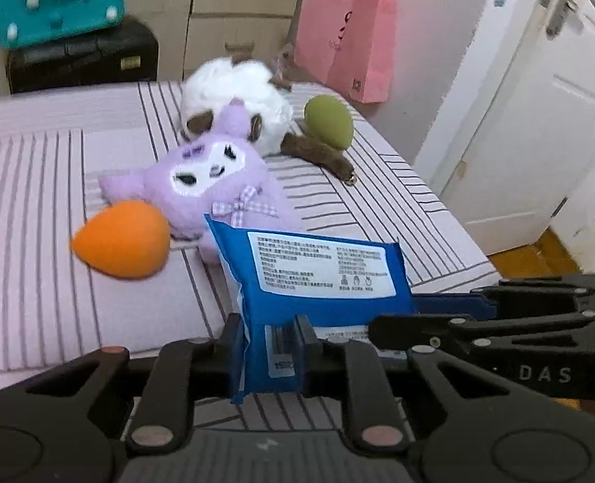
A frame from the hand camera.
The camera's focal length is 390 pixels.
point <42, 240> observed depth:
8 in
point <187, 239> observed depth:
9 in
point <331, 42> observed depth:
35 in
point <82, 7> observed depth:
25 in
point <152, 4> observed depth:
34 in
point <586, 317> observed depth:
5 in
